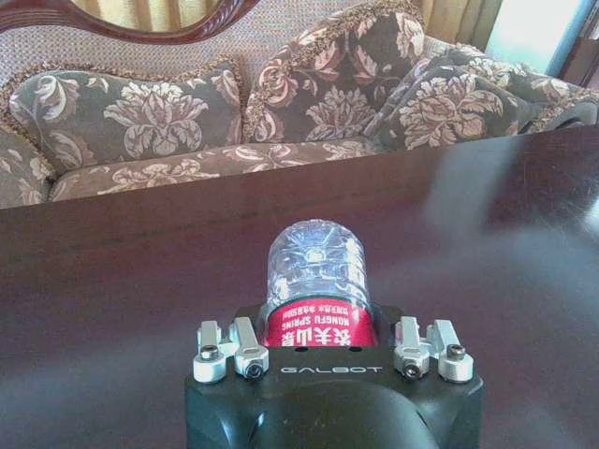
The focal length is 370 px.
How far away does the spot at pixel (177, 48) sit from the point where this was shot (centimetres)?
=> 131.3
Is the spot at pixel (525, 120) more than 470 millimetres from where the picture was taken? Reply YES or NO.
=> YES
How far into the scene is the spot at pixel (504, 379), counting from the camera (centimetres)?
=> 24.0
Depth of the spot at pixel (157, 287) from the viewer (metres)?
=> 0.280
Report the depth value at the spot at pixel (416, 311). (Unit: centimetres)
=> 27.5
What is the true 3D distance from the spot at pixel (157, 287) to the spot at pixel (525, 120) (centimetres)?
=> 115.2
